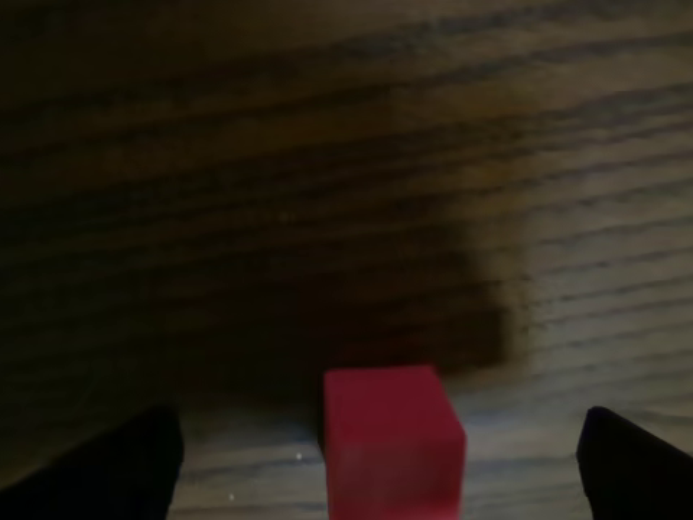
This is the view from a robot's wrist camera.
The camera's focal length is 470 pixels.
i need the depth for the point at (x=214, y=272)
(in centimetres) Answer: 10.1 cm
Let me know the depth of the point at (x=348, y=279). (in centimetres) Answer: 10.3 cm
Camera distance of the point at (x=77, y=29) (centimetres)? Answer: 8.6 cm
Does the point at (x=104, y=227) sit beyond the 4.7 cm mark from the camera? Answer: Yes
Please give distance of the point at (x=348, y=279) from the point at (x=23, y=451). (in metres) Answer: 0.084 m
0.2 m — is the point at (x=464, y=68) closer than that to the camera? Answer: Yes
